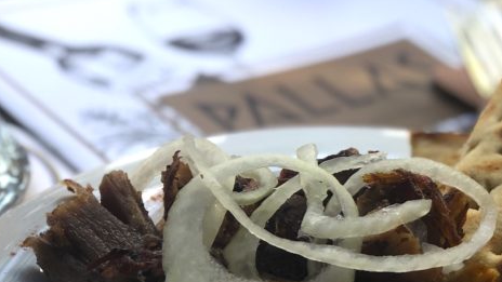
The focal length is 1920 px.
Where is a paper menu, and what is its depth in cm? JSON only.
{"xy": [205, 31], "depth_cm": 85.2}
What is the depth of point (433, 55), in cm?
85.4
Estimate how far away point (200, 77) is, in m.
0.809
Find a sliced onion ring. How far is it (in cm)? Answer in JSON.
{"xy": [348, 204], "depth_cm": 57.3}
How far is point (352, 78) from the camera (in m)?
0.825
